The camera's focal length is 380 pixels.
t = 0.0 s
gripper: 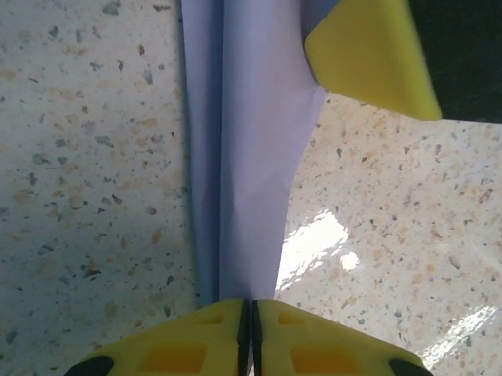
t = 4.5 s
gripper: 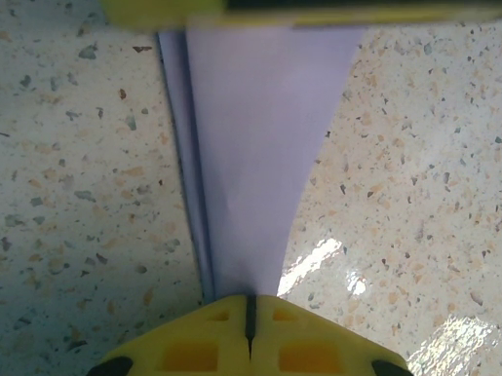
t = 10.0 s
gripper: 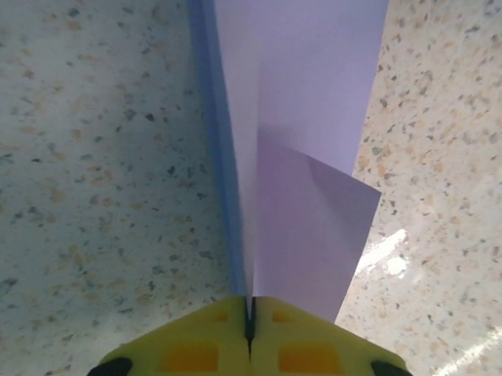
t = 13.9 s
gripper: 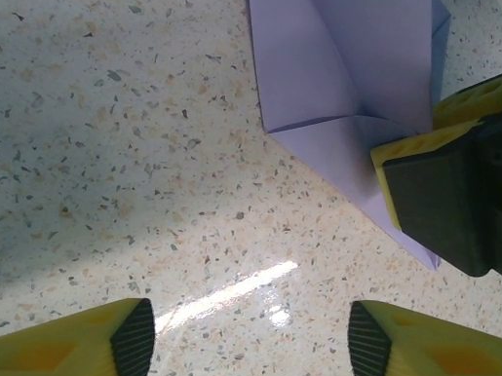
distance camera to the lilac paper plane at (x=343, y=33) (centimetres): 18
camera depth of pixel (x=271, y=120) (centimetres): 17
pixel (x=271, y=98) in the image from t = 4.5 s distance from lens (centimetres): 10
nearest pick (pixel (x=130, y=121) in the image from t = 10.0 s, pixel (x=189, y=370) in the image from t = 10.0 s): pixel (x=189, y=370) in the image from t = 10.0 s
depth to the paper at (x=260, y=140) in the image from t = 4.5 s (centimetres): 10
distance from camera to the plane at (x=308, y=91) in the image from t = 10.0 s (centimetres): 12
